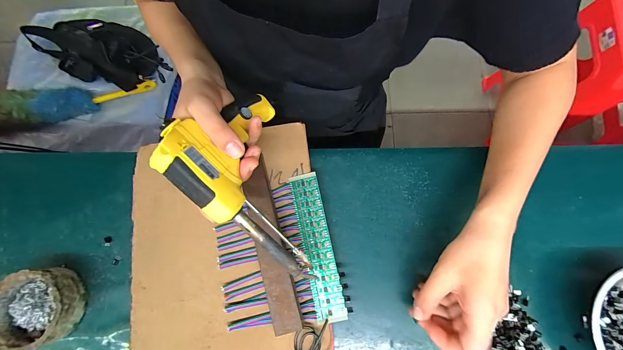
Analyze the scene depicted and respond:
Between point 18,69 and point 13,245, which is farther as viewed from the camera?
point 18,69

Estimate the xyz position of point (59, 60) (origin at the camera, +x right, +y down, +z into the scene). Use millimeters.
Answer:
(-738, -335, 802)

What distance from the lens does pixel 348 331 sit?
309 millimetres

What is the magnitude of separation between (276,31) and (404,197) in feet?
0.768

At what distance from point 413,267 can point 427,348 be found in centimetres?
8.6

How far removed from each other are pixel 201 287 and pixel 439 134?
3.498 feet

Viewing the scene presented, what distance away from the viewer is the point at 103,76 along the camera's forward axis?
30.75 inches

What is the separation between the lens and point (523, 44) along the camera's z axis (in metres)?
0.286

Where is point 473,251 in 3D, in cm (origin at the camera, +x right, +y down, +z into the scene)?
(14.4, 6.9, 24.5)

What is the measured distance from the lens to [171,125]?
0.755 ft

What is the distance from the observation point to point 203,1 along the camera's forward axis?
0.823 feet

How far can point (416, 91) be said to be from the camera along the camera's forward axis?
1183 millimetres

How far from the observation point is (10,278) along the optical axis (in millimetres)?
301

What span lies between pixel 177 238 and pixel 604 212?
0.514m

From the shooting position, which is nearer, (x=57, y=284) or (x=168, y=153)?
(x=168, y=153)

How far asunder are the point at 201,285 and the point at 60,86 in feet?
2.728

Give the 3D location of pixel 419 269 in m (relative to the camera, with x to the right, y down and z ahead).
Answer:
(0.125, 0.110, 0.319)

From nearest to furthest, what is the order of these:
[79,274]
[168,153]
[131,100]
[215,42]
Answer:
[168,153], [215,42], [79,274], [131,100]

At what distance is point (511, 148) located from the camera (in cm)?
28.4

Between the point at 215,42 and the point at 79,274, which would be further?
the point at 79,274

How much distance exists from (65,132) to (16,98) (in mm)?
137

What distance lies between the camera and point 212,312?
0.994 feet

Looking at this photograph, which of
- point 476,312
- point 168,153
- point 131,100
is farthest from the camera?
point 131,100
